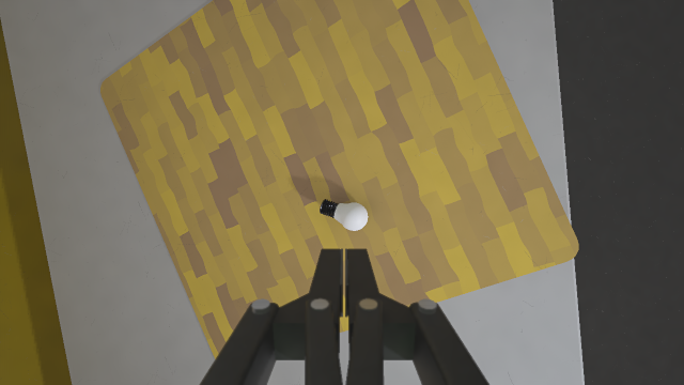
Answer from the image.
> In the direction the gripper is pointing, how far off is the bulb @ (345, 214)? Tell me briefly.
I'd say 166mm.
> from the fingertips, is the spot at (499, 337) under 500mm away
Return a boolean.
true
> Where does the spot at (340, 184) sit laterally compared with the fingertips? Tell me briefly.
It's 3mm left.
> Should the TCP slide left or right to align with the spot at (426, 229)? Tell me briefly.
right
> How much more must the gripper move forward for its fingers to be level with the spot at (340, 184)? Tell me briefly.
The spot at (340, 184) is 194mm ahead.
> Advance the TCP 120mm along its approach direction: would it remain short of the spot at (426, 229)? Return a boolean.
true
